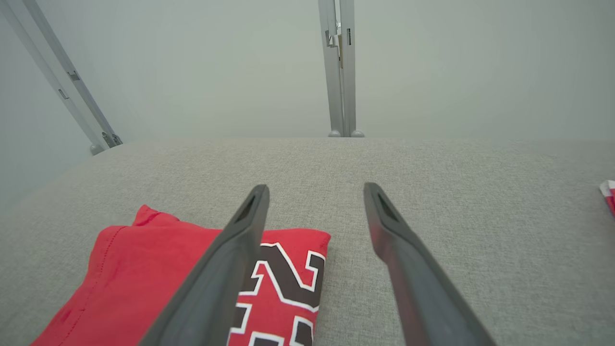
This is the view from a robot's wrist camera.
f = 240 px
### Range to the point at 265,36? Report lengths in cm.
The depth is 62.1 cm.

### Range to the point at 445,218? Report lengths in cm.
The depth is 22.7 cm.

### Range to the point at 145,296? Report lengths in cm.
The depth is 17.8 cm.

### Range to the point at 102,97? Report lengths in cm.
The depth is 92.7 cm.

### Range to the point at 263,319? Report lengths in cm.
The depth is 14.4 cm.

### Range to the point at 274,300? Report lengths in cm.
The depth is 15.2 cm.

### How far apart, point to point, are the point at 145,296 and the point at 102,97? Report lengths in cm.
Just about 109.6 cm.

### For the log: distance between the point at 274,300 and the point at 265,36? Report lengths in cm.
I'd say 64.9 cm.

